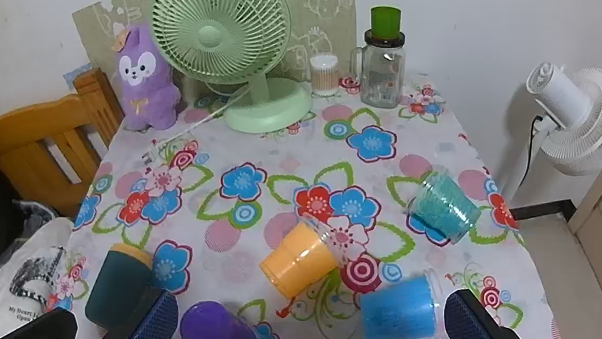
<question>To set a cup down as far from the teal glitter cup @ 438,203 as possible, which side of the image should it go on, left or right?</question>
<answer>left</answer>
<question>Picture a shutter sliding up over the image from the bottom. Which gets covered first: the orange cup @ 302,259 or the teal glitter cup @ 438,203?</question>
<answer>the orange cup</answer>
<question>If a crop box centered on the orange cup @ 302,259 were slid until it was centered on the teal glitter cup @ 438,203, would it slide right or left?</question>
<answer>right</answer>
